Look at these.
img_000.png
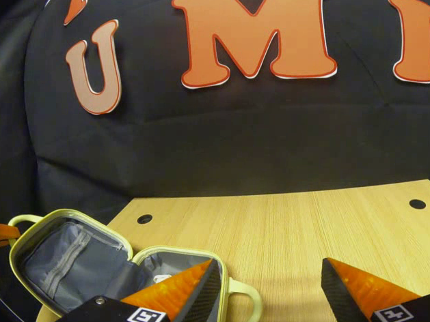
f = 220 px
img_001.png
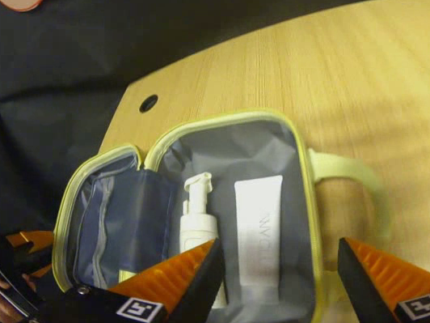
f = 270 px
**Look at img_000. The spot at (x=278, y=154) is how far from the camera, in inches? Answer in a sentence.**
I'd estimate 21.0 inches.

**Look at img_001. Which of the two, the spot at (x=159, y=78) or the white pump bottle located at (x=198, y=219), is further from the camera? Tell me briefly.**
Looks like the spot at (x=159, y=78).

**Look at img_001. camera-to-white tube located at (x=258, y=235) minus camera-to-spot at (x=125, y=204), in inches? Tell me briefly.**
Close to -2.5 inches.

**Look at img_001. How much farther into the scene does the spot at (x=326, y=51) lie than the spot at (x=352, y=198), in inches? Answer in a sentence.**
It's 4.7 inches farther away.

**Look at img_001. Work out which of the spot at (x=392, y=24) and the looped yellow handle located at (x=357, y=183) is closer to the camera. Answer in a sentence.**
That would be the looped yellow handle located at (x=357, y=183).

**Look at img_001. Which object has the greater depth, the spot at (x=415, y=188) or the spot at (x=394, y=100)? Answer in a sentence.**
That would be the spot at (x=394, y=100).

